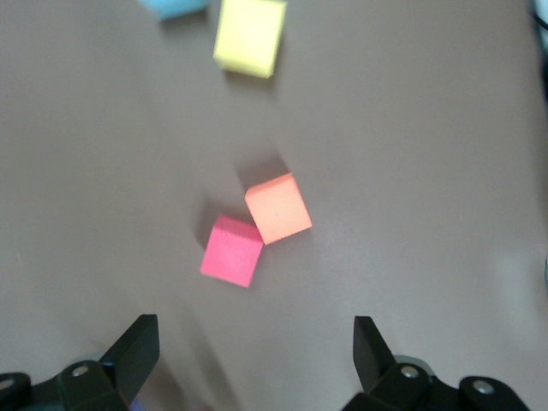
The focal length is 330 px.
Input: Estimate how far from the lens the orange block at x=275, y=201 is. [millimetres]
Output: That's 381 mm.
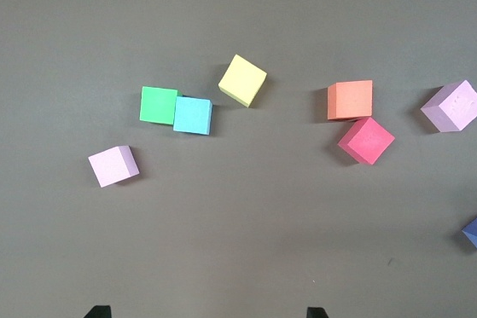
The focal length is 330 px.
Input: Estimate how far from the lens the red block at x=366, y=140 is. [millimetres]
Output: That's 583 mm.
